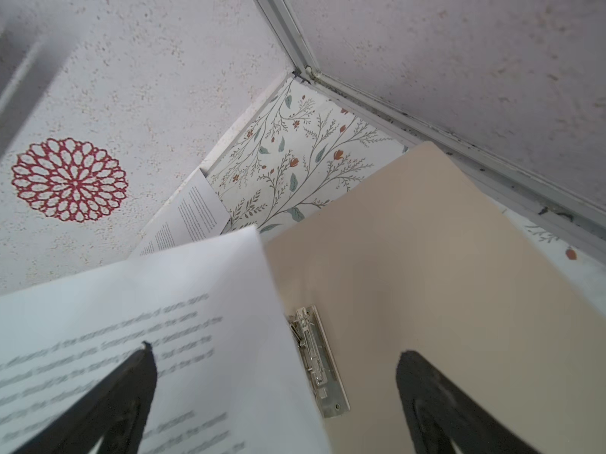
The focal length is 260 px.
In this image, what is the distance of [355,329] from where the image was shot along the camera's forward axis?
0.273 metres

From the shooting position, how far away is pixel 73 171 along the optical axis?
0.426 m

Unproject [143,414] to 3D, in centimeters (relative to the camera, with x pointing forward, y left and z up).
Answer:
(8.3, 5.5, -6.0)

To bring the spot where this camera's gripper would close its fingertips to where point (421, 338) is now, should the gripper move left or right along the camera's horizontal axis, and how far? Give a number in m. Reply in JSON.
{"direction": "right", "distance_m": 0.116}

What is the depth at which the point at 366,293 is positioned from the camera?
0.922 ft

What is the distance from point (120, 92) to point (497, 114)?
530 mm

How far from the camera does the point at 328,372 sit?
270 millimetres

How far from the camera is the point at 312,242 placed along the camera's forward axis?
1.097 ft

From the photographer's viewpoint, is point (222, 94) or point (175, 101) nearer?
point (175, 101)

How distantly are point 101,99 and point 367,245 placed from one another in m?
0.474

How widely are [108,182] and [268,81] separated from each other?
0.380 m

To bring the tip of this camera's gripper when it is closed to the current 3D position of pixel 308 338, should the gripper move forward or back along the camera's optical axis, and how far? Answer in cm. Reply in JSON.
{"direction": "forward", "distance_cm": 19.3}

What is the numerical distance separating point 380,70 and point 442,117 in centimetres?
10.6

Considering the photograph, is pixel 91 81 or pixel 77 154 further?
pixel 77 154

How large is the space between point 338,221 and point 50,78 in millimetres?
471

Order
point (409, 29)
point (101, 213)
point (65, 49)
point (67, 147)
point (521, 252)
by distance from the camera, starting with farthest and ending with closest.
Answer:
point (101, 213)
point (67, 147)
point (65, 49)
point (409, 29)
point (521, 252)

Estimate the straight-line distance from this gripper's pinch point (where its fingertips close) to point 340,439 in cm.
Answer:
20.9

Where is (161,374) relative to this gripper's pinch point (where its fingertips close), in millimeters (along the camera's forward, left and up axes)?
(44, 70, -30)

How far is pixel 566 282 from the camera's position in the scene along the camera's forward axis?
0.215 m

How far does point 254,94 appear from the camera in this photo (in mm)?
526

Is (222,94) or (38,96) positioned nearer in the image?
(38,96)

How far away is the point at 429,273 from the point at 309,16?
0.397 metres

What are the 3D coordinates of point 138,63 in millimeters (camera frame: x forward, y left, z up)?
(391, 274, 255)

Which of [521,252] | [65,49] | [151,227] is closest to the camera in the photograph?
[521,252]

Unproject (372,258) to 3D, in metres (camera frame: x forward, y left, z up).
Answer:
(0.291, -0.075, -0.032)

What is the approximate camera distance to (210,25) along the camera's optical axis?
0.415m

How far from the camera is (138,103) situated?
1.387 feet
